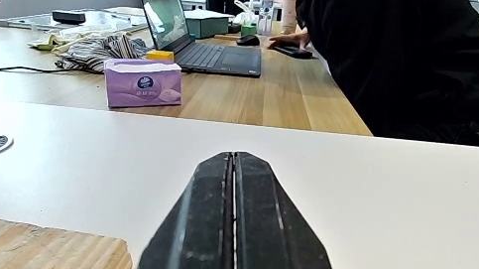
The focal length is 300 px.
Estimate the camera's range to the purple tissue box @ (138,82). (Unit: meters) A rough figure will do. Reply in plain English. Seen from the camera, the purple tissue box @ (138,82) lies at a depth of 0.50 m.
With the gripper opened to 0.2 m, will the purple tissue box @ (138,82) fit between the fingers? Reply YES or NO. YES
